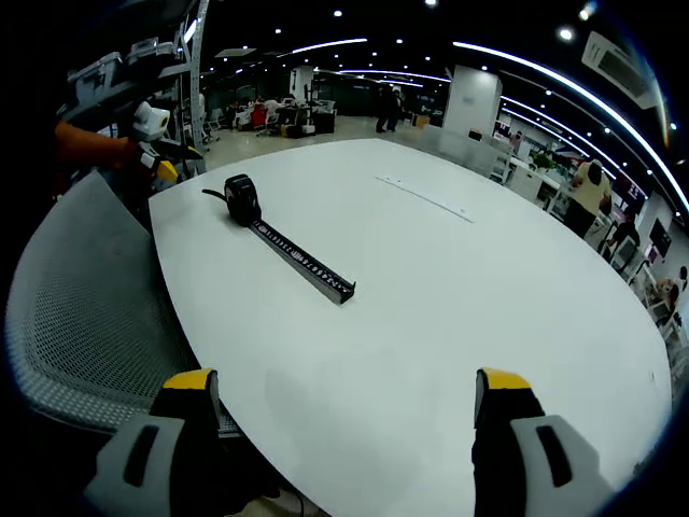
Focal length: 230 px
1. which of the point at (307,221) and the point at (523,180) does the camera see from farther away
point at (523,180)
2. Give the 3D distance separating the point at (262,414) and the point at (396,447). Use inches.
5.1
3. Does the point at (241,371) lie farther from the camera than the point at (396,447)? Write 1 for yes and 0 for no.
1
